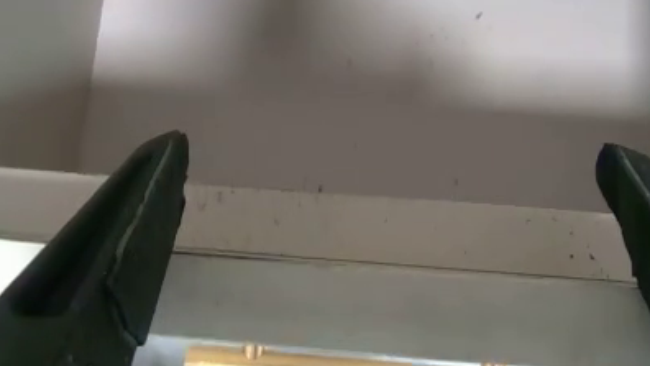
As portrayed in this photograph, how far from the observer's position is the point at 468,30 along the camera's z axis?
31.8 cm

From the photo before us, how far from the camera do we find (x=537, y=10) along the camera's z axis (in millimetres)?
315

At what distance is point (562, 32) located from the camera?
31.1 centimetres

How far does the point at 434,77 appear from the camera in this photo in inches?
12.36

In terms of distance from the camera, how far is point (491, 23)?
1.041ft

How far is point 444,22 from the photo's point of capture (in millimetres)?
321

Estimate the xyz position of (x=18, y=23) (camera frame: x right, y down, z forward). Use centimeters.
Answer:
(-13.3, -7.0, 23.9)

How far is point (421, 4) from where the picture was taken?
12.74 inches

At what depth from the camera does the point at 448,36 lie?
0.32 m

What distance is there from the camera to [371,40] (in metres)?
0.32
